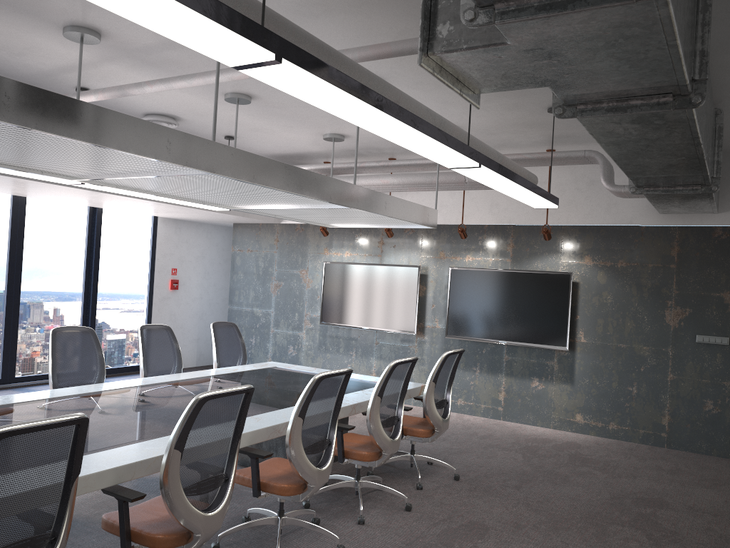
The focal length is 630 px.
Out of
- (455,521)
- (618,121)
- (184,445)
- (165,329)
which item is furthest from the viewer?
(165,329)

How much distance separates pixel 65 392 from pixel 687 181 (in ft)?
17.0

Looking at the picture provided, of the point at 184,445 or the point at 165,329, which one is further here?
the point at 165,329

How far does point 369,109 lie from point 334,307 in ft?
22.3

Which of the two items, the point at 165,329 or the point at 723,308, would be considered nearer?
the point at 165,329

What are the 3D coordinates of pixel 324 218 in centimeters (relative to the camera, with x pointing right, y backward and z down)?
(-41, -647, -57)

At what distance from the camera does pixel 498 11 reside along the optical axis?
2.15 metres

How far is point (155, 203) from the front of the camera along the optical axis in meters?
8.10

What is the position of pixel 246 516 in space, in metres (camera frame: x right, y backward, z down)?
(-0.81, -4.33, 1.66)

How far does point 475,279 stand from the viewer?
8312mm

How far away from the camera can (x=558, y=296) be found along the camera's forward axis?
25.4 feet

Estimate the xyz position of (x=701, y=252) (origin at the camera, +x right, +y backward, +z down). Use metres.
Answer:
(3.78, -7.09, -0.24)

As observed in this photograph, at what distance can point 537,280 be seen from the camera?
25.9ft

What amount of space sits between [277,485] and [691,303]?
215 inches

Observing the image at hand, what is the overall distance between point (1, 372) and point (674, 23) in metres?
8.76

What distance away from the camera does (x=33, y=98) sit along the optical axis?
9.25 feet

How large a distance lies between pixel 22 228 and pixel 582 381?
7541 millimetres

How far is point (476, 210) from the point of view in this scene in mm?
8469

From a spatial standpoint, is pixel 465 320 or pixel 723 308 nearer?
pixel 723 308

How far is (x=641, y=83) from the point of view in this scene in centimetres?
288

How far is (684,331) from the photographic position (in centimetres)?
715

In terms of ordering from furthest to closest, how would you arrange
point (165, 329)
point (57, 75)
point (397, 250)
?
point (397, 250)
point (165, 329)
point (57, 75)

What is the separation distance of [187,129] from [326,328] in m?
3.67
